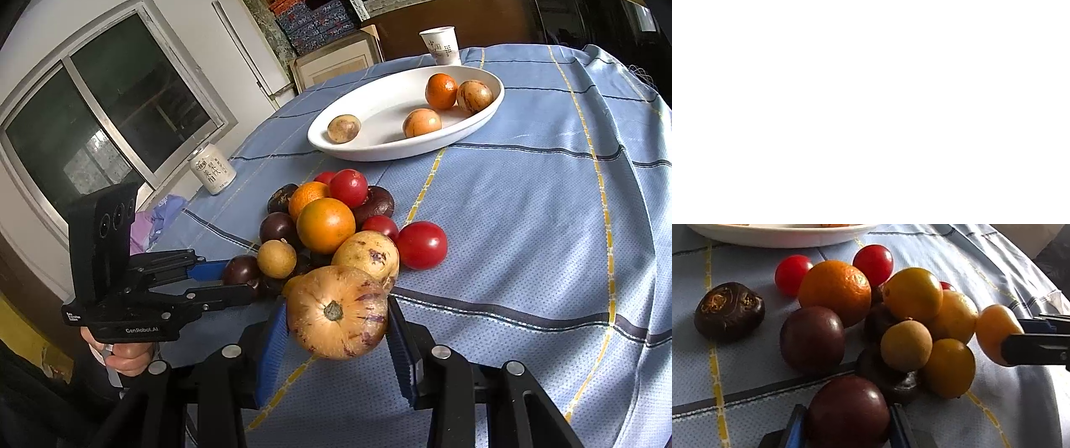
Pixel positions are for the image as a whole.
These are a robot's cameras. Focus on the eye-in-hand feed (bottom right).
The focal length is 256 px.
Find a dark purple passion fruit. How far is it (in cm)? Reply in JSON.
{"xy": [848, 416], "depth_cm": 10.3}
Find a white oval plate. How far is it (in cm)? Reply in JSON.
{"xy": [734, 229], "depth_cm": 17.4}
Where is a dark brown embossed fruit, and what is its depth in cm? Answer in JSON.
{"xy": [727, 310], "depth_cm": 14.5}
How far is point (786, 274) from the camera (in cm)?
17.5
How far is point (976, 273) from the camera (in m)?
0.296
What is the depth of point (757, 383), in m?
0.143
